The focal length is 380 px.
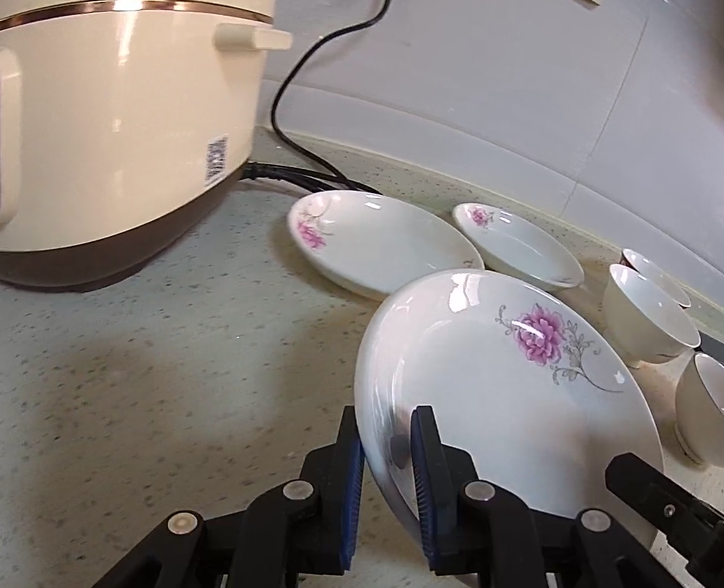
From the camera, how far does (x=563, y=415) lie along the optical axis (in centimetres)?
15.1

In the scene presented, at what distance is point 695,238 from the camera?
39.5cm

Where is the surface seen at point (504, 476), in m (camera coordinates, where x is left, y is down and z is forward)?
(-0.053, 0.068, 0.124)

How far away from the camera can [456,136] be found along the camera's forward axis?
386 millimetres

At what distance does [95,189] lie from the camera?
147 millimetres

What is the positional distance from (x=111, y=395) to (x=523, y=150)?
17.05 inches

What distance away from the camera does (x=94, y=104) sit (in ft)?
0.408

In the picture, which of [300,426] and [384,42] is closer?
[300,426]

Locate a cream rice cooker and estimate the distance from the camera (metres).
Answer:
[100,127], 0.133 metres

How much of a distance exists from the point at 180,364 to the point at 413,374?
0.361 ft

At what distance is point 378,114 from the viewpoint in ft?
1.252

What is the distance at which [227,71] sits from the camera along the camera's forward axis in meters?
0.192

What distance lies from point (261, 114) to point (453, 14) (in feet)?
0.768

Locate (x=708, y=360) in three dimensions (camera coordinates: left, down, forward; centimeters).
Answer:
(-28.9, 5.1, 21.7)

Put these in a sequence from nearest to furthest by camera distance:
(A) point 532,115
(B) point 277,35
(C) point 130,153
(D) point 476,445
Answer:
(D) point 476,445, (C) point 130,153, (B) point 277,35, (A) point 532,115

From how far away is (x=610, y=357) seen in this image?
16.1 centimetres

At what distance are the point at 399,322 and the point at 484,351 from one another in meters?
0.047

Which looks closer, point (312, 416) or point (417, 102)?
point (312, 416)
